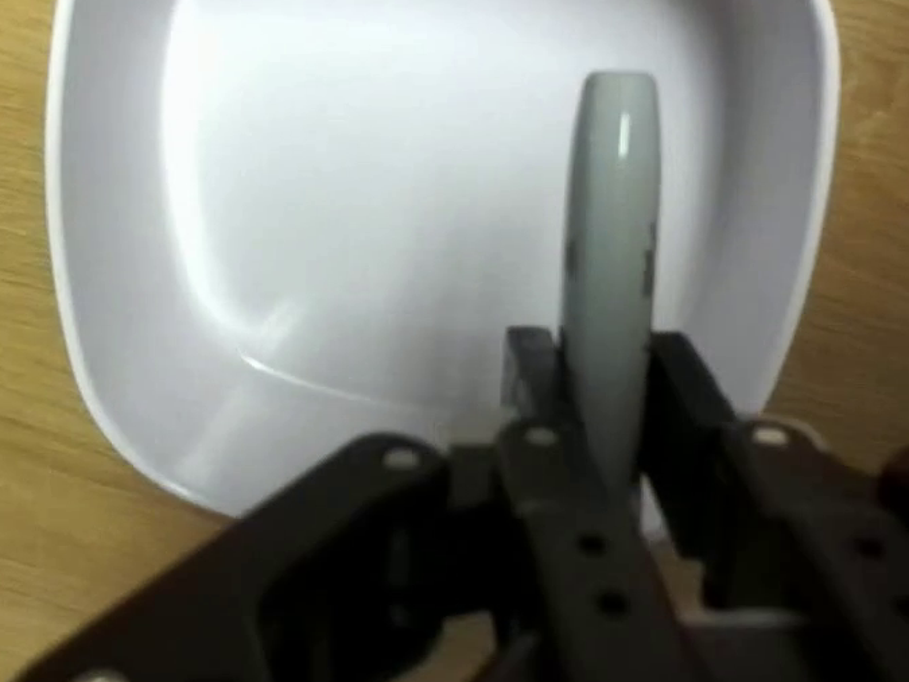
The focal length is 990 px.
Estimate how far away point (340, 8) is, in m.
0.272
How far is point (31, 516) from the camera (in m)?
0.350
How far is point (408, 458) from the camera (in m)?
0.119
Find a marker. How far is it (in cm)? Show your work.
Location: (610, 196)
Edge pixels: (563, 275), (653, 280)
Apparent size = sqrt((653 - 563)^2 + (280 - 275)^2) = 90 px
Physical size: about 1.4 cm
Distance = focal length * physical size / apparent size = 990 * 1.4 / 90 = 15.4 cm
